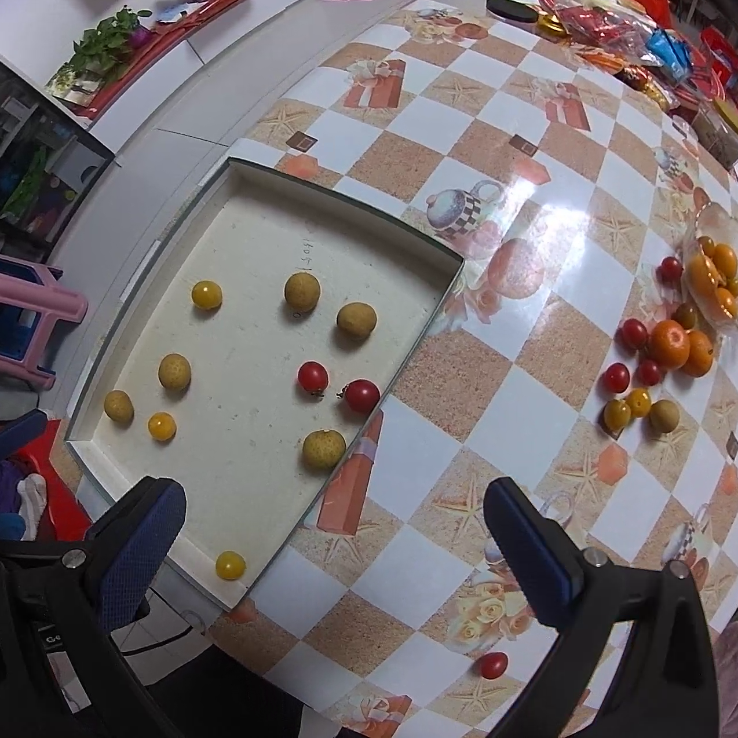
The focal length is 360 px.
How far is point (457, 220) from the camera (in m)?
0.242
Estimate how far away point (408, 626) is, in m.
0.215
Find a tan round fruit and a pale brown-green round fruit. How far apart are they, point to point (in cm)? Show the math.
Tan round fruit: pixel (302, 289), depth: about 22.9 cm
Pale brown-green round fruit: pixel (324, 446), depth: about 21.8 cm
Gap in the image plane: about 10.2 cm
Depth gap = 22.9 - 21.8 = 1.1 cm
Distance = sqrt(gap in the image plane^2 + depth gap^2) = sqrt(10.2^2 + 1.1^2) = 10.3 cm
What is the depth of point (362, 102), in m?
0.270
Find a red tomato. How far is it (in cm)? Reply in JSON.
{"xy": [311, 375], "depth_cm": 22.9}
